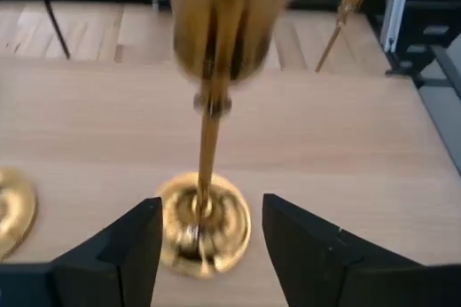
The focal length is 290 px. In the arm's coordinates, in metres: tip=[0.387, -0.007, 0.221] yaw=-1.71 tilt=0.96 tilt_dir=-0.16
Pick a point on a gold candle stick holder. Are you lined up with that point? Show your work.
Gold candle stick holder: at (201, 218)
Spot straight below the gripper: (203, 260)
Offset right in the image: about -0.002 m
Offset up in the image: about 0.020 m
Image right, in the arm's axes = (cos(yaw), sin(yaw)) = (cos(-1.71), sin(-1.71)) = (-0.139, -0.990)
Image up, in the arm's axes = (-sin(yaw), cos(yaw)) = (0.990, -0.139)
Move = offset right * image right + offset up * image up = -0.002 * (-0.139, -0.990) + 0.020 * (0.990, -0.139) = (0.020, -0.001) m
Target = tip + move = (0.387, -0.007) + (0.020, -0.001) = (0.407, -0.008) m
Length of the move = sqrt(0.020^2 + (-0.001)^2) = 0.02002 m
Lined up (within 0.02 m)? 0.02002 >= 0.02, so no
